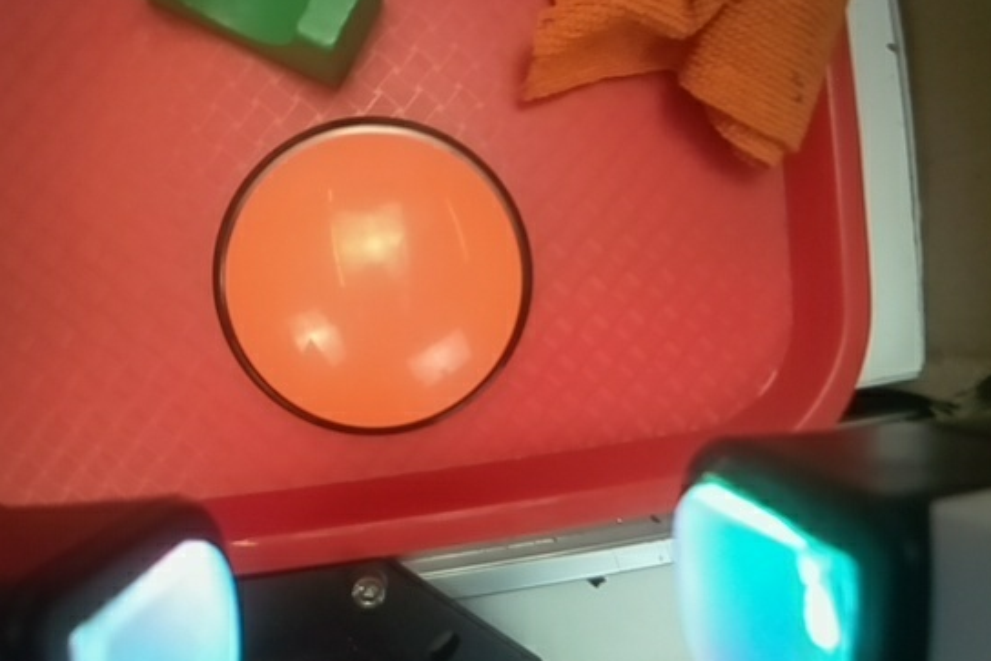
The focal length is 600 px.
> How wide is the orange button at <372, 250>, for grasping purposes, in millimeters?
Close to 74 millimeters.
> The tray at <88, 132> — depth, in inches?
The camera is 6.3 inches from the tray at <88, 132>.
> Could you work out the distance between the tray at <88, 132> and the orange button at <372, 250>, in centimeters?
Estimated: 9.2 centimeters.
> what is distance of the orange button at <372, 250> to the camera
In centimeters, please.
Close to 14.1 centimeters.
